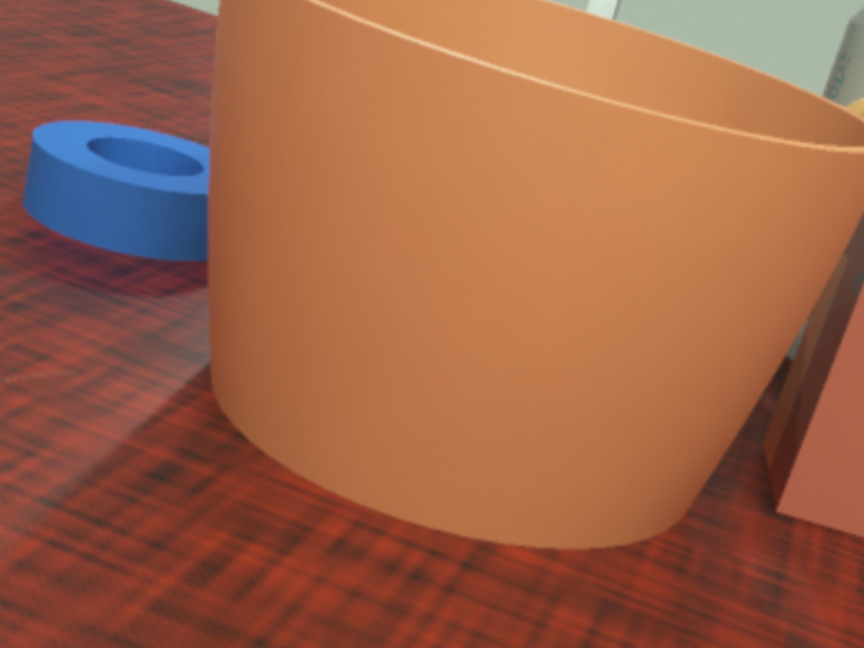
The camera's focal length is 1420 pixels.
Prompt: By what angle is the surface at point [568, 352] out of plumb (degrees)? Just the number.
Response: 10

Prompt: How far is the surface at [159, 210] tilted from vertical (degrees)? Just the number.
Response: 0

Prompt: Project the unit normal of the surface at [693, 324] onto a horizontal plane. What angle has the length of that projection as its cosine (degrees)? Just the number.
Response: 8

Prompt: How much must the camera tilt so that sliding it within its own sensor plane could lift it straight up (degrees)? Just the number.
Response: 19

